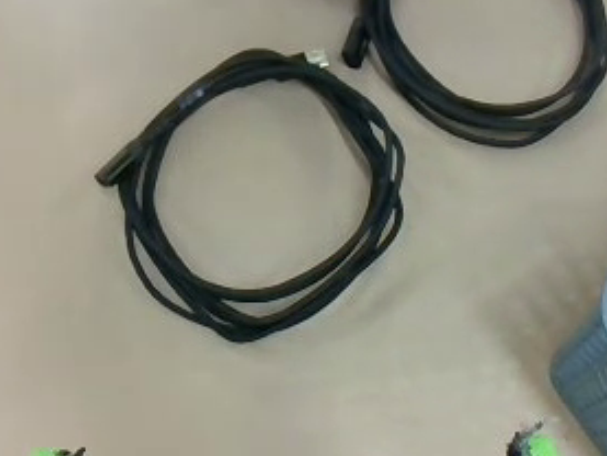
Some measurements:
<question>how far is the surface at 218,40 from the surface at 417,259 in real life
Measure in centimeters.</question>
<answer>The distance of the surface at 417,259 from the surface at 218,40 is about 19.1 centimeters.</answer>
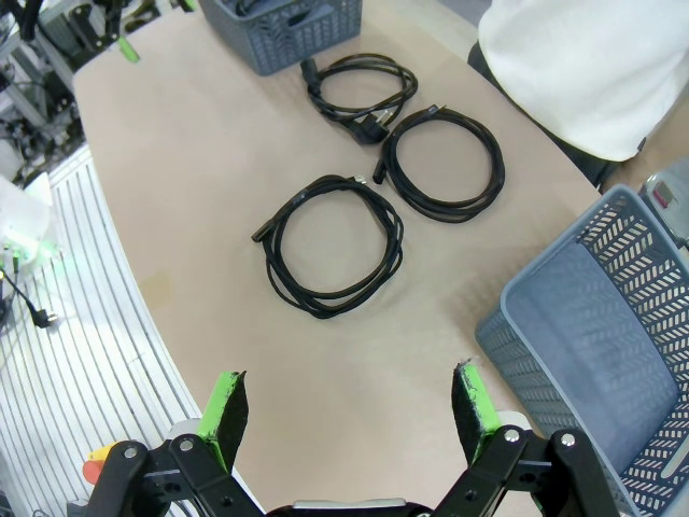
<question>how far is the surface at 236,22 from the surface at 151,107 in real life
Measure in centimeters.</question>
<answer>The distance of the surface at 151,107 from the surface at 236,22 is about 21.9 centimeters.</answer>
